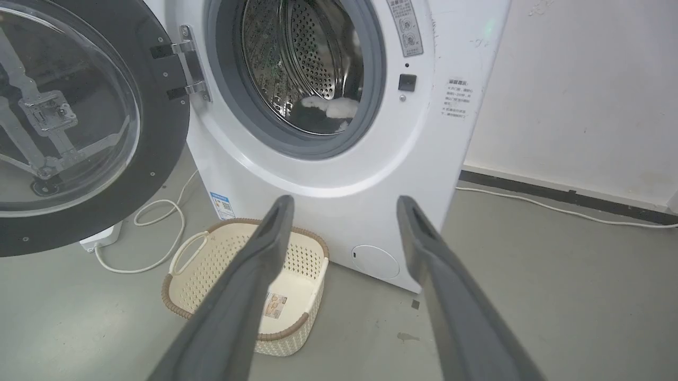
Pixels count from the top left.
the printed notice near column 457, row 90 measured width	3.1 cm.
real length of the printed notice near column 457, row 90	4.7 cm.
